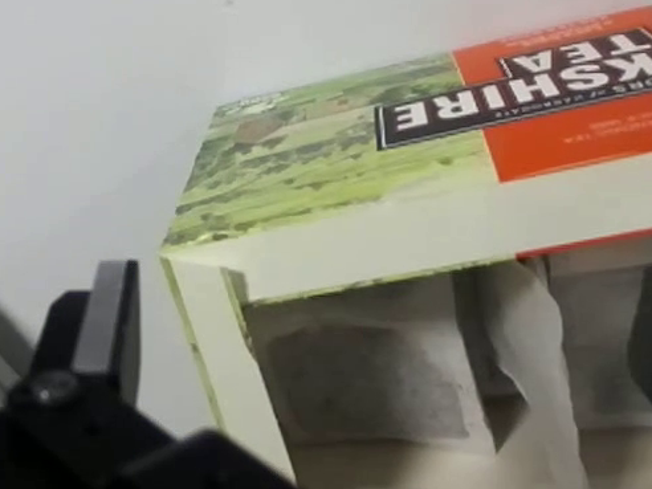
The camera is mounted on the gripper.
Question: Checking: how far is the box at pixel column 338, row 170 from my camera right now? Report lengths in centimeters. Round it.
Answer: 27 centimeters

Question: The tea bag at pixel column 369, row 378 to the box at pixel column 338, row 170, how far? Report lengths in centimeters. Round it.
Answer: 10 centimeters

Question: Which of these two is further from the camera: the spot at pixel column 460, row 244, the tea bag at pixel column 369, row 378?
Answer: The tea bag at pixel column 369, row 378

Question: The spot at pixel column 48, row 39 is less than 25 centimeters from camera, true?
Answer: No

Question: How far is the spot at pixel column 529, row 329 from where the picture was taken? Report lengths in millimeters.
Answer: 282 millimeters

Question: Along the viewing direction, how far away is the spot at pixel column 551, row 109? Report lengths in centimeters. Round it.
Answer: 27 centimeters

